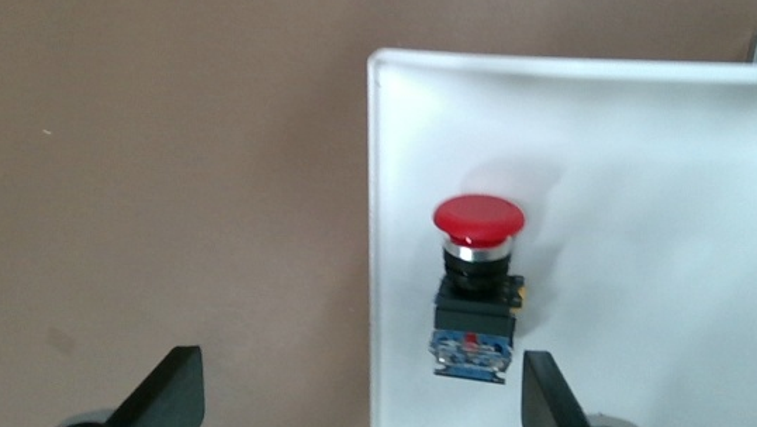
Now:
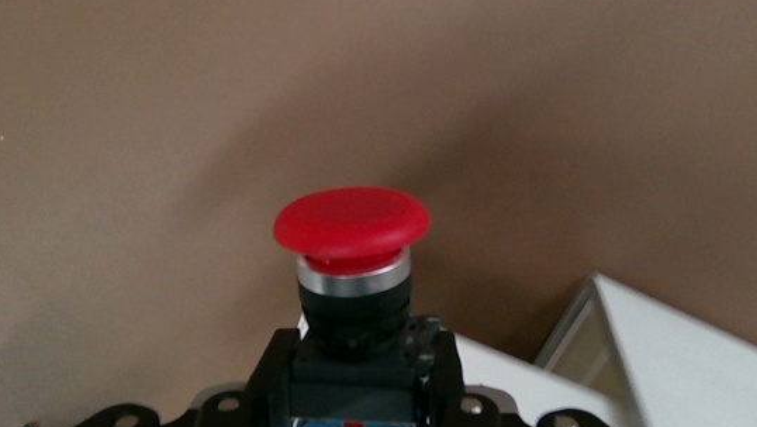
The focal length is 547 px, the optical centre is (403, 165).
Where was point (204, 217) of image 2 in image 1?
[264, 146]
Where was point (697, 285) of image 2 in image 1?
out of view
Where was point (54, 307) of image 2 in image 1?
[144, 315]
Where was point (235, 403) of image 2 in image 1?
on the gripper
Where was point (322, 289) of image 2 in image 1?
moved
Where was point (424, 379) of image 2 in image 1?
on the gripper
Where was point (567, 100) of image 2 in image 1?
out of view
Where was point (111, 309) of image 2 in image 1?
[200, 297]
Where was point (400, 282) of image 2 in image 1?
moved
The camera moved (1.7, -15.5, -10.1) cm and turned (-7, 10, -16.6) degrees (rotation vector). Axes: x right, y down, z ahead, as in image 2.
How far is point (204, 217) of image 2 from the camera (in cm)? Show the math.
In image 1: (264, 146)
Lens distortion: small
Corrected for the turn = (264, 146) rotated by (7, -10, 16.6) degrees = (177, 19)
Parallax in y = 19 - 217 = -198 px
Pixels from centre = 19 - 165 = -146 px
Depth = (focal length × move down - pixels from centre × move ahead) / parallax = (547 × (-15.5) - (-146) × (-10.1)) / (-198) = (-8478.5 - 1474.6) / (-198) = -9953.1 / (-198) = 50.3 cm
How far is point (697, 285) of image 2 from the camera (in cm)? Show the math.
In image 1: out of view, so can't triangulate
Estimated depth ≈ 45.4 cm
